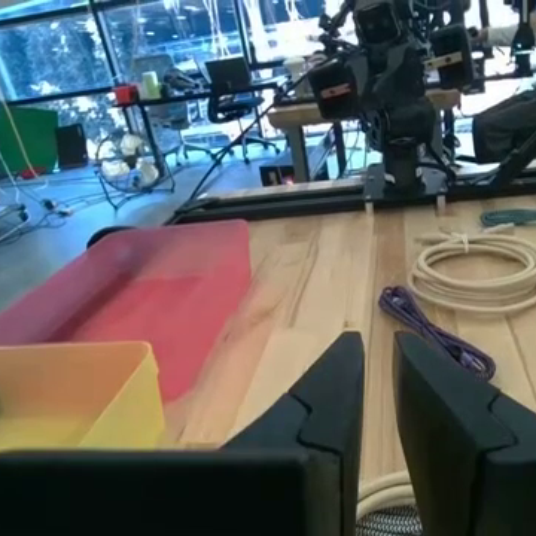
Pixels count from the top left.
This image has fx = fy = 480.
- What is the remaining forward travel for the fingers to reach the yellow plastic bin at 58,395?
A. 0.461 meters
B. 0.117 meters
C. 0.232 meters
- C
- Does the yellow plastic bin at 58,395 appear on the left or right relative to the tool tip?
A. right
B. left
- B
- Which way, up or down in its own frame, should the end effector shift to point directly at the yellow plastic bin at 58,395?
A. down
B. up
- A
